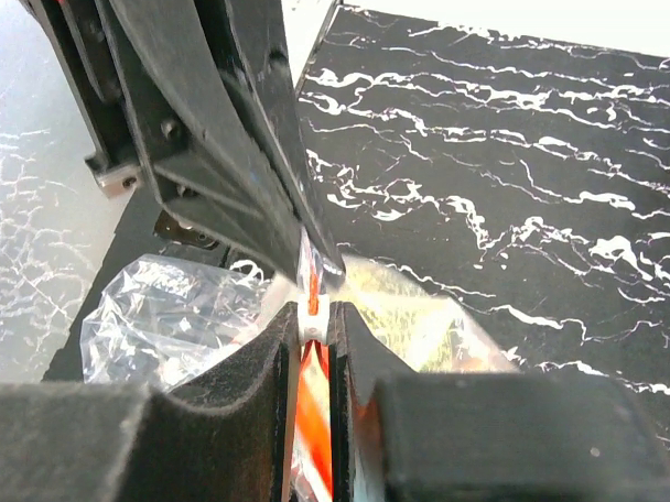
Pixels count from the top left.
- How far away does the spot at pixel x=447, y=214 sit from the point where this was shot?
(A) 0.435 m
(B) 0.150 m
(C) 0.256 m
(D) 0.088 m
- A
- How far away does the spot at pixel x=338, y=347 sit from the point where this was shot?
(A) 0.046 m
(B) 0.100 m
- B
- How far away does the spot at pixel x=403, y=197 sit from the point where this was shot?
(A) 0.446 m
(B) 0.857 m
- A
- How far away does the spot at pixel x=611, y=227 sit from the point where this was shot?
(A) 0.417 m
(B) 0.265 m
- A
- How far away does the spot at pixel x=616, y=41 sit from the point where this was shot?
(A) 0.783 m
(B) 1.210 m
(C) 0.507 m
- C
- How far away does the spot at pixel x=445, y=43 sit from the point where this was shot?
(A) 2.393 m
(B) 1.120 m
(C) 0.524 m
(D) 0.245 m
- C
